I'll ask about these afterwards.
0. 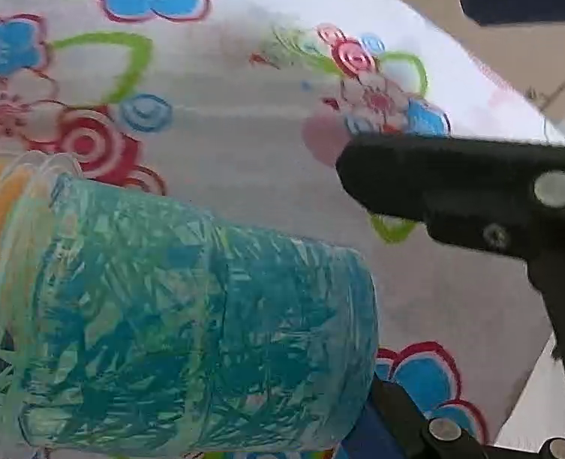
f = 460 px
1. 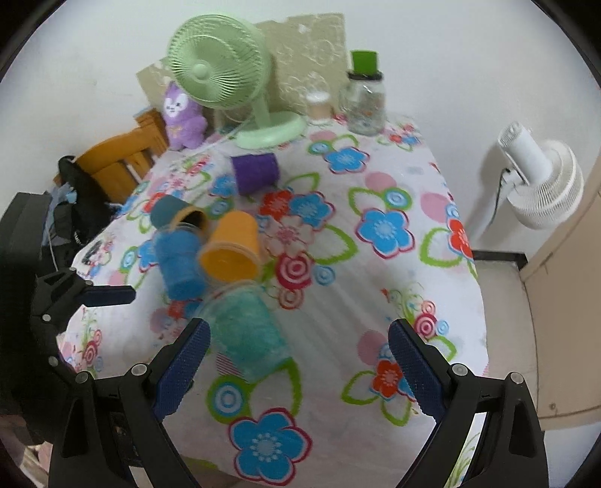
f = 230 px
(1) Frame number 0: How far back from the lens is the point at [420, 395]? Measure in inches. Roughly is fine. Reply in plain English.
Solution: From where the picture was taken, the point at [420, 395] is about 8 in away.
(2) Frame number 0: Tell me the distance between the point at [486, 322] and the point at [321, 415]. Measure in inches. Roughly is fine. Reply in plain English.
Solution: Measured point to point, the point at [486, 322] and the point at [321, 415] are 7 in apart.
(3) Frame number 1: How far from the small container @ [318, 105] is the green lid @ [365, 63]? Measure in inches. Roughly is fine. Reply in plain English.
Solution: The distance from the green lid @ [365, 63] to the small container @ [318, 105] is 6 in.
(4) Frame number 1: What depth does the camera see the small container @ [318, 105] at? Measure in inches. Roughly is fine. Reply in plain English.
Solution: From where the picture was taken, the small container @ [318, 105] is about 17 in away.
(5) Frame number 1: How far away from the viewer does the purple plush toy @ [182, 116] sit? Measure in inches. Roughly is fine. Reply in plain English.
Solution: The depth of the purple plush toy @ [182, 116] is 18 in.
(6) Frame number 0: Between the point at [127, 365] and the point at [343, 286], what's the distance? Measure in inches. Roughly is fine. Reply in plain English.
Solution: The direct distance between the point at [127, 365] and the point at [343, 286] works out to 2 in.
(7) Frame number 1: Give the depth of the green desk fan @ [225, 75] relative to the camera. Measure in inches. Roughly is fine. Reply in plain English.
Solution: In camera coordinates, the green desk fan @ [225, 75] has a depth of 11 in.
